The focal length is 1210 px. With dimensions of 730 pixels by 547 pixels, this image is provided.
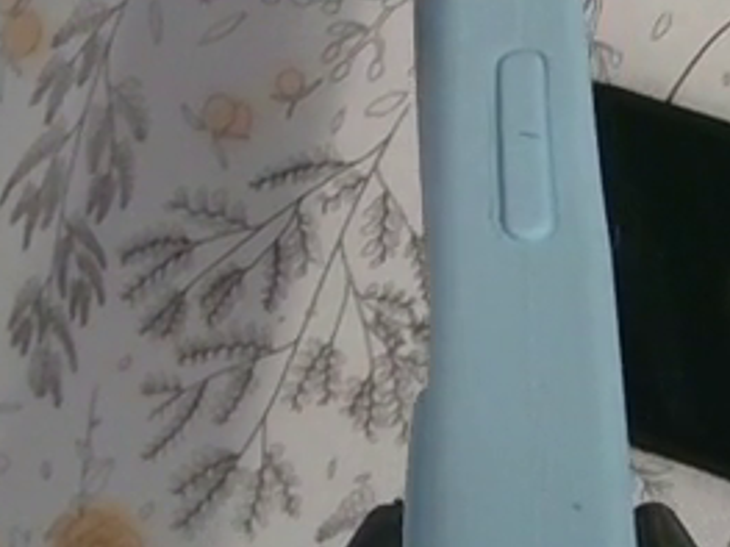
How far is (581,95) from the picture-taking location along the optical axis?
8.6 centimetres

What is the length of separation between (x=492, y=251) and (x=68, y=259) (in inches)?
10.20

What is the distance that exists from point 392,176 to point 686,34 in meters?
0.08

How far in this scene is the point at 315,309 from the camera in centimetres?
30.4

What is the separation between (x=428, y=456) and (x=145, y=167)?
0.25 metres

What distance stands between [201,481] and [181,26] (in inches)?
4.54

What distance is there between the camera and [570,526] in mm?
70

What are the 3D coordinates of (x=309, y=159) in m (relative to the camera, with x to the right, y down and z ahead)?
(-0.013, -0.029, 0.302)

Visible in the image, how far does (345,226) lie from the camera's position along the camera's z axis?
30.0 cm

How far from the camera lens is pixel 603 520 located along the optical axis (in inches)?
2.76

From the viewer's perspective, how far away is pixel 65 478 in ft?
1.07

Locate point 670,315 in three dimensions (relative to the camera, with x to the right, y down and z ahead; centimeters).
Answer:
(7.0, 0.9, 26.9)

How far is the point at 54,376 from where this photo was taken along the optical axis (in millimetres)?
327

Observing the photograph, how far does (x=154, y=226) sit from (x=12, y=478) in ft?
0.25

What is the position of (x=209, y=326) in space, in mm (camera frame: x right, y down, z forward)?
(-38, 12, 313)

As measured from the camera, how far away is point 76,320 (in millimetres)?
324

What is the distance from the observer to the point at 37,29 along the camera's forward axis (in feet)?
1.06
